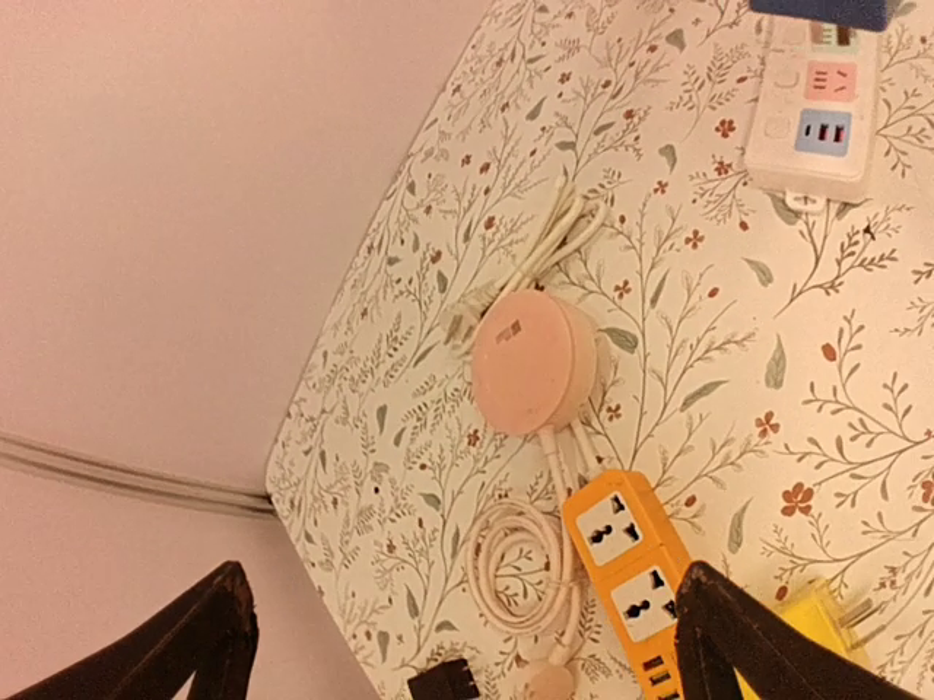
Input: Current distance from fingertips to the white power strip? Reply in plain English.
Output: Looks like 29.3 cm.
